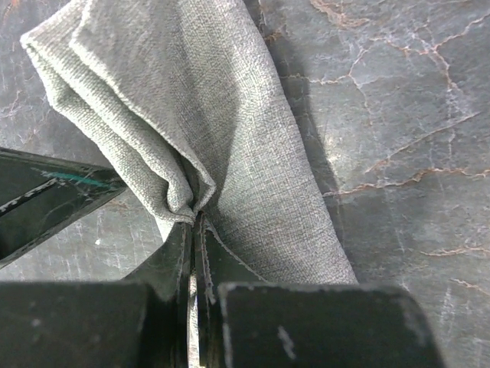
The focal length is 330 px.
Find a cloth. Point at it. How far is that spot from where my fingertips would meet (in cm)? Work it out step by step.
Where the fingertips would meet: pixel (194, 222), depth ≈ 15.0 cm
Cloth: pixel (155, 67), depth ≈ 12.6 cm
Forward = object depth - fingertip depth = 12.6 - 15.0 = -2.4 cm
Right of the fingertips ≈ -1.5 cm
Down from the fingertips ≈ -6.2 cm
Straight-line distance = √(forward² + right² + down²) = √((-2.4)² + (-1.5)² + (-6.2)²) = 6.8 cm
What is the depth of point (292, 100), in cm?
13.4
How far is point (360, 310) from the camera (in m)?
0.032
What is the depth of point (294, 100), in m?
0.133
